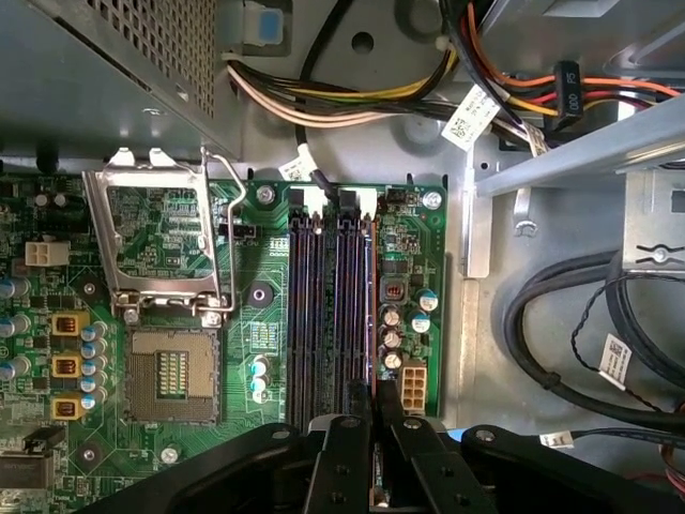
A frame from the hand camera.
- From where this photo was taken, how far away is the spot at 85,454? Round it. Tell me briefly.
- The depth is 19 cm.
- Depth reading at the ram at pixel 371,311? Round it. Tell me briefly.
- The camera is 18 cm from the ram at pixel 371,311.
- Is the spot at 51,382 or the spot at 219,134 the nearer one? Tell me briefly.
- the spot at 219,134
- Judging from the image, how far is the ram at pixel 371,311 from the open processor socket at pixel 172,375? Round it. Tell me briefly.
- ~9 cm
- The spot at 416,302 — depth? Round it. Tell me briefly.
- About 18 cm from the camera.
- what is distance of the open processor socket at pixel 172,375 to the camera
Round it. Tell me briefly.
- It's about 19 cm away.
